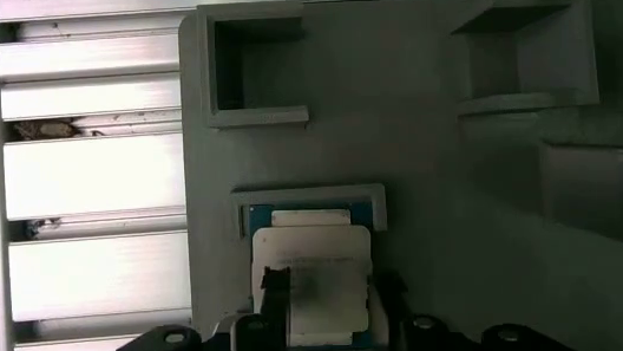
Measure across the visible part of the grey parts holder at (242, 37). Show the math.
Physical size ≈ 3.9 cm
Opposite edges: (249, 3), (256, 126)
Size in the image = sqrt((256 - 249)^2 + (126 - 3)^2) = 123 px
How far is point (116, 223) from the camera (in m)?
0.187
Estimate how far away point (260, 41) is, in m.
0.182
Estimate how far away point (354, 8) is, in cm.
18.7
